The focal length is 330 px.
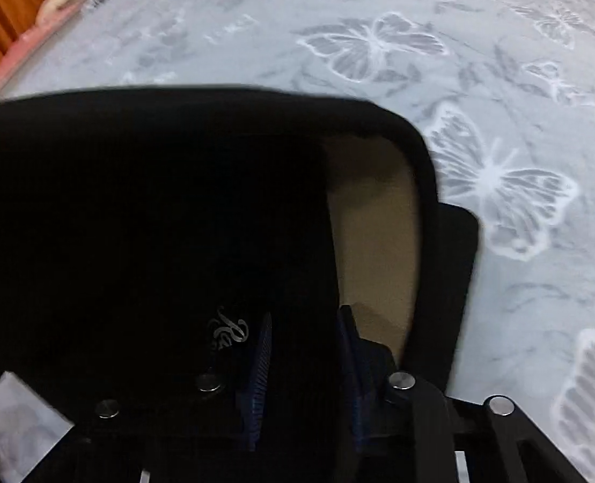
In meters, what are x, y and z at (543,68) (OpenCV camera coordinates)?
(0.224, -0.158, 0.212)

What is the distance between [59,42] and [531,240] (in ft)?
3.886

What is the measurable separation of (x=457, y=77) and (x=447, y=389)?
22.8 centimetres

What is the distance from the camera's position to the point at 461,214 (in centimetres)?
16.5

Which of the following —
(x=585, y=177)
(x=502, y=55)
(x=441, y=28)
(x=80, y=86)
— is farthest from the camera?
(x=80, y=86)

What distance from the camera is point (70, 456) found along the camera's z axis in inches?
1.99

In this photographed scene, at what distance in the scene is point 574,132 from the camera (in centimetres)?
17.5

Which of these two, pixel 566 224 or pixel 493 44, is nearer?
pixel 566 224

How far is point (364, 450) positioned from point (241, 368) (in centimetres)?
3.9

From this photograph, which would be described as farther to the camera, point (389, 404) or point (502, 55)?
point (502, 55)

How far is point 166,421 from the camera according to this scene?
0.065 m

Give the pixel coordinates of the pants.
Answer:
(114, 225)

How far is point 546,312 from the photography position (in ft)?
0.439

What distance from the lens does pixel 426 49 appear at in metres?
0.247

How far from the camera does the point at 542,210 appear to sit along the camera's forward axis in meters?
0.158

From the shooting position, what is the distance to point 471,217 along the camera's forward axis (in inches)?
6.48

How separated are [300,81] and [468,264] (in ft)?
0.644

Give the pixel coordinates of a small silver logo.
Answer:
(230, 335)

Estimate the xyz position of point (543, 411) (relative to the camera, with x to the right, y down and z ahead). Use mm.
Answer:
(118, 83, 112)
